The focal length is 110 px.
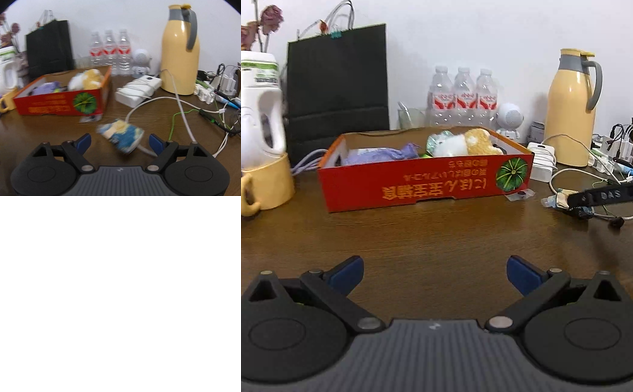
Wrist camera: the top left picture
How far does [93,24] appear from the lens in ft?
1.328

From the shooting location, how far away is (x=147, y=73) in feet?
1.586

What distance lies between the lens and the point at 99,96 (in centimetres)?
23.1

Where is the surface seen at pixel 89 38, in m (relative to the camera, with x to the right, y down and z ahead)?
(-0.153, -0.335, 0.449)

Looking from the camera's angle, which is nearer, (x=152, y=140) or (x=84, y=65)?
(x=152, y=140)

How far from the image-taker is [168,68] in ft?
1.041

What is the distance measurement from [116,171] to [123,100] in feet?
0.810

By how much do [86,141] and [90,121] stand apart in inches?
5.19

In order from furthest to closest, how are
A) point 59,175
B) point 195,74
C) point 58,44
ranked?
1. point 58,44
2. point 195,74
3. point 59,175

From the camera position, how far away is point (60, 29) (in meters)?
0.351

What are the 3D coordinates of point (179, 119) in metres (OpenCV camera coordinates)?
(0.136, 0.024, 0.238)

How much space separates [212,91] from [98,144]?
0.385 meters

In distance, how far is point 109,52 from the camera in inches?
17.14

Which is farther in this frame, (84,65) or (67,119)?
(84,65)

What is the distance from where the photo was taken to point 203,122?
0.221 metres

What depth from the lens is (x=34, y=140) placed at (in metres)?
0.192

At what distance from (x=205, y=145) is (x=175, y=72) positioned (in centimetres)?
22.8

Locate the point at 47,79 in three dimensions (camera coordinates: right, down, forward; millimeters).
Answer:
(-347, -135, 430)

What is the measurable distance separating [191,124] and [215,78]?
7.99 inches

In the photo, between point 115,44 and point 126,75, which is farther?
point 126,75

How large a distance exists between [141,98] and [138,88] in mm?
29

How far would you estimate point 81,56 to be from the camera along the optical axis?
0.501 m

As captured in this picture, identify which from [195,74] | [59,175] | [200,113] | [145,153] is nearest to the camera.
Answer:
[59,175]
